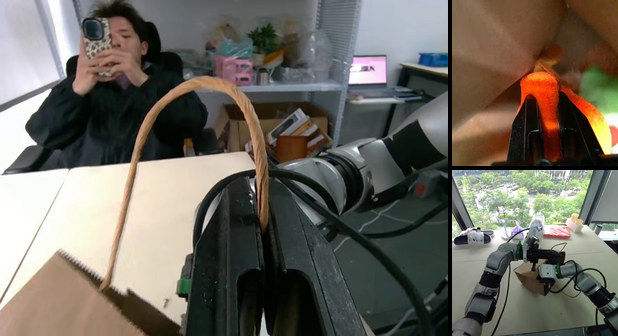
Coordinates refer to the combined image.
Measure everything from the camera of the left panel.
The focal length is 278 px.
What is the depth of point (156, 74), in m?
0.921
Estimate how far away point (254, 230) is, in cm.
6.6
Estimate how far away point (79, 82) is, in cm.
83.3
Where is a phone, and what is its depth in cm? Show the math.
Position in the image: (98, 41)
Endpoints: (83, 38), (110, 35)
Size in pixels = sqrt((110 - 83)^2 + (38 - 35)^2) = 27 px
Physical size: about 7.8 cm
Distance from the camera = focal length * physical size / size in pixels = 278 * 7.8 / 27 = 80.3 cm
